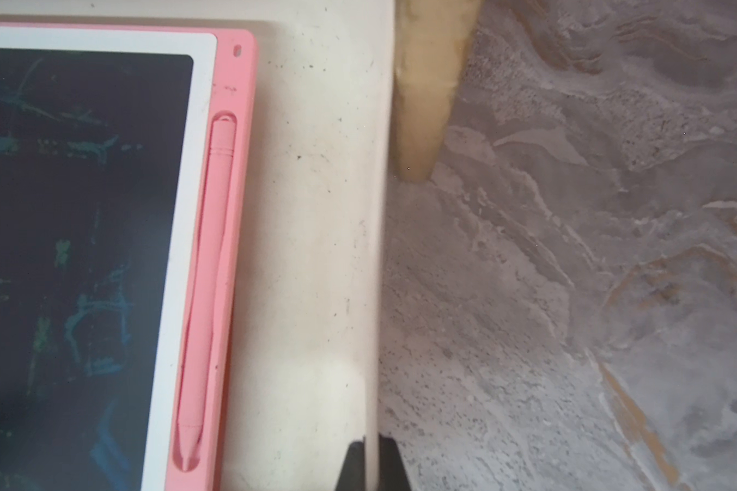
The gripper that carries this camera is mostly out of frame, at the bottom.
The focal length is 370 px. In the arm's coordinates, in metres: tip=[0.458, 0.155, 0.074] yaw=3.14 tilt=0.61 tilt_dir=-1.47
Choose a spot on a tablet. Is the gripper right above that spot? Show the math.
Tablet: pixel (31, 142)
Spot straight below the gripper: (379, 407)
Gap right in the image ≈ -0.135 m
Gap up in the image ≈ 0.097 m
Image right, in the arm's axes = (cos(yaw), sin(yaw)) = (cos(3.14), sin(3.14)) = (-1.000, 0.002)
Image up, in the arm's axes = (-sin(yaw), cos(yaw)) = (-0.002, -1.000)
Move = gap right × image right + gap up × image up = -0.135 × (-1.000, 0.002) + 0.097 × (-0.002, -1.000) = (0.135, -0.097) m
Target = tip + move = (0.458, 0.155) + (0.135, -0.097) = (0.593, 0.058) m
Length of the move = √(0.135² + (-0.097)²) = 0.166 m
Lined up (within 0.02 m)? 0.166 ≥ 0.02, so no
